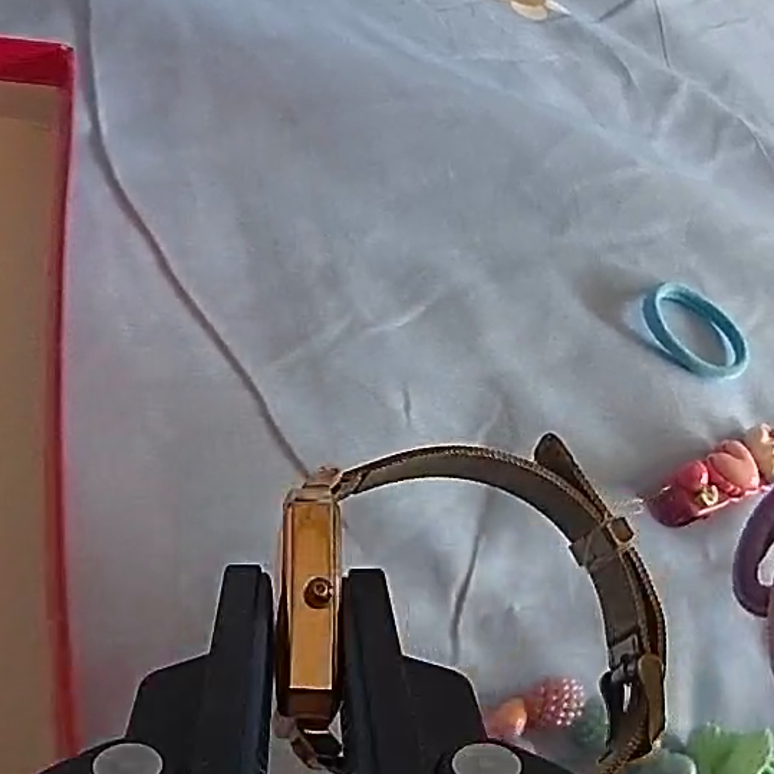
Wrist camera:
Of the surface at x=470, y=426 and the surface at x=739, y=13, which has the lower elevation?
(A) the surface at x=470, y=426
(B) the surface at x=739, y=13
A

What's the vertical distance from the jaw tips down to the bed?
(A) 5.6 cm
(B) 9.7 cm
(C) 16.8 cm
A

